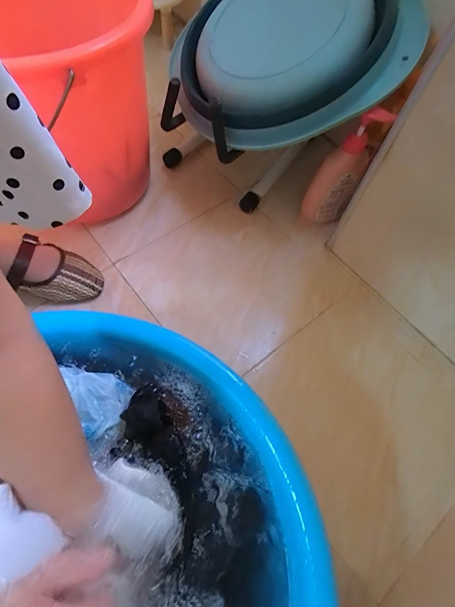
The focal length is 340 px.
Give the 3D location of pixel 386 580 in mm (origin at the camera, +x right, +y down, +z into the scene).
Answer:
(200, 348, 422)

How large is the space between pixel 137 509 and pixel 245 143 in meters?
0.50

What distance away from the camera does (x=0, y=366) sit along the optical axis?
22.8cm

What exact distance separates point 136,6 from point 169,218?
32.0 centimetres

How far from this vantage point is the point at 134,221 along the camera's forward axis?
665mm

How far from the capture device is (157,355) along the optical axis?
1.228 feet

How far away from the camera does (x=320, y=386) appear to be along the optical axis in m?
0.54

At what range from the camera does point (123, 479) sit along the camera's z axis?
0.32m

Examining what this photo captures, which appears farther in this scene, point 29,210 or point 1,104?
point 29,210

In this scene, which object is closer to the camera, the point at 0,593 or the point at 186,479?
the point at 0,593

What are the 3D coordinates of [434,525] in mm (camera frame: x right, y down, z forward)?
(279, 299, 453)

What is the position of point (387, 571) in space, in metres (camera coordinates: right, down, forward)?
(0.204, 0.341, 0.428)

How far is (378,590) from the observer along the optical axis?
1.361ft

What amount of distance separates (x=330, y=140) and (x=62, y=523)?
84.3 centimetres

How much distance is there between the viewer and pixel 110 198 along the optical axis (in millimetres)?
579

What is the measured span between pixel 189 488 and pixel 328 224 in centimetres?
52.1

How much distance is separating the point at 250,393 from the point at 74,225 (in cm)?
47.9

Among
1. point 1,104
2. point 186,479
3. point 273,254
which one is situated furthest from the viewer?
point 273,254

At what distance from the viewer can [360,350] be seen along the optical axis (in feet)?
1.84

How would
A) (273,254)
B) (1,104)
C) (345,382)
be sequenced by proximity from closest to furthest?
(1,104) → (345,382) → (273,254)

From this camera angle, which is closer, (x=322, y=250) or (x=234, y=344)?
(x=234, y=344)

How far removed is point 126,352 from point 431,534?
1.532 ft

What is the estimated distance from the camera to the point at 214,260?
0.62m
